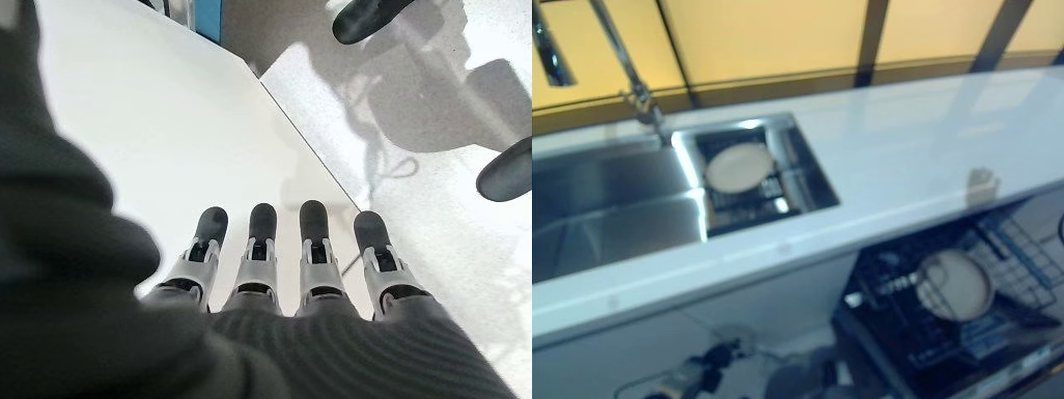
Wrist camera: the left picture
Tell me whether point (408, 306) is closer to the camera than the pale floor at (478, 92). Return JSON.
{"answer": true}
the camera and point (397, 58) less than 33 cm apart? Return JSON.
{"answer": false}
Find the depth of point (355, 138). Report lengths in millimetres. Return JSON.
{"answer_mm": 540}
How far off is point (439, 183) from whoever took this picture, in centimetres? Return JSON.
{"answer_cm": 48.2}
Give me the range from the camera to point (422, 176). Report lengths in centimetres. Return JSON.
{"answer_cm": 49.3}
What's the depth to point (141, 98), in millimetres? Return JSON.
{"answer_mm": 269}
